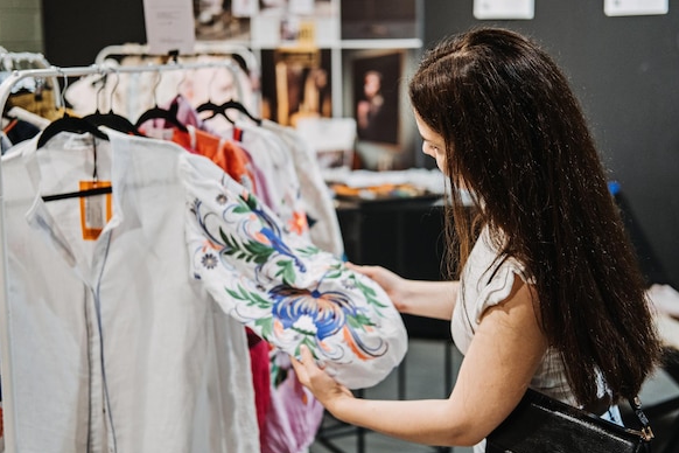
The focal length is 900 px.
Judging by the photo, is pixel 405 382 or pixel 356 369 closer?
pixel 356 369

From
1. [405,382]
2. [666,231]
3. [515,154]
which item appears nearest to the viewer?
[515,154]

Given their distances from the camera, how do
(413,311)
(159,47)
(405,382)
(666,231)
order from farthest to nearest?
(405,382)
(666,231)
(159,47)
(413,311)

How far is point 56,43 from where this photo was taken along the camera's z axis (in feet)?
16.5

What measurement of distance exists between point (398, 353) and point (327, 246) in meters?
1.03

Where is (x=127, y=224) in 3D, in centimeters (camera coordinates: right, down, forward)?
(-42, 0, 176)

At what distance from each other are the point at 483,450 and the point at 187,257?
68cm

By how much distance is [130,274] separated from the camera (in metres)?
1.77

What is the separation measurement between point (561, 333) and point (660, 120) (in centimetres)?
239

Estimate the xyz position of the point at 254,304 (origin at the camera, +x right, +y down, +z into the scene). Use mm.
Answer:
(-163, 149, 1724)

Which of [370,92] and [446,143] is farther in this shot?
[370,92]

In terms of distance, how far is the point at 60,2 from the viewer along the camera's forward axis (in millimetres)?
4929

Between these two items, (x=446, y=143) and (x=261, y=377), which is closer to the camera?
(x=446, y=143)

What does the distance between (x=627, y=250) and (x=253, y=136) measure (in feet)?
3.97

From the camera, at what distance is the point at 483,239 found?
1587 mm

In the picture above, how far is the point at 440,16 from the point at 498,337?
3320mm

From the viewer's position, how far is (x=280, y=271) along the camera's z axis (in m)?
1.75

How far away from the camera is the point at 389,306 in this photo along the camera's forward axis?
1.75 meters

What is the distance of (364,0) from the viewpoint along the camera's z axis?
4655 mm

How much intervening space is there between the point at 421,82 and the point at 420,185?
2.78 metres

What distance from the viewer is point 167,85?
154 inches

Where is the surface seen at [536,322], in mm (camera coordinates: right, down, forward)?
(320, 157, 1460)

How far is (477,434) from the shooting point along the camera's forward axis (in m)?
1.52
